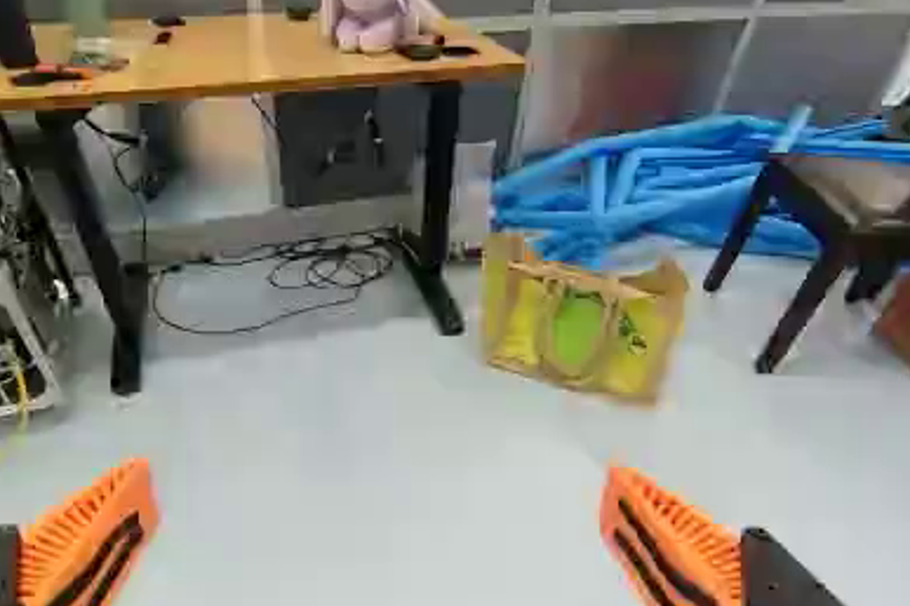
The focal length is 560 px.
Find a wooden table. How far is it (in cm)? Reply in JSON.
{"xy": [236, 57], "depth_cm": 115.1}
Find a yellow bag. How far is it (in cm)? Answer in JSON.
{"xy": [586, 325], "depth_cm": 138.8}
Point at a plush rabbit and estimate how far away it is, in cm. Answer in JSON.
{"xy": [375, 1], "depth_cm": 113.1}
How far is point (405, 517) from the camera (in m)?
1.16
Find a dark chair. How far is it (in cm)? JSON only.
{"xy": [882, 207], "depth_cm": 126.7}
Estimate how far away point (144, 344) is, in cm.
156.7
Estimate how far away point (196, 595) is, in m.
1.03
